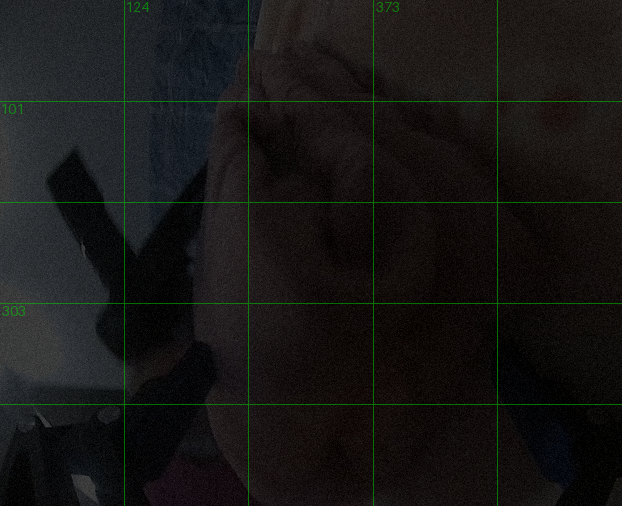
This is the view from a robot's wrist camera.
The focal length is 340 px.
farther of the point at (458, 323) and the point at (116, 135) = The point at (116, 135)
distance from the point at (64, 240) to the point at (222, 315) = 173.5 cm
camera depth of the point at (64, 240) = 134.8 cm
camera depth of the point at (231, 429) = 10.5 cm
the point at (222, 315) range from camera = 8.5 cm
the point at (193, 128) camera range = 104.7 cm
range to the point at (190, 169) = 112.8 cm
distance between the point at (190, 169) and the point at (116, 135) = 40.8 cm
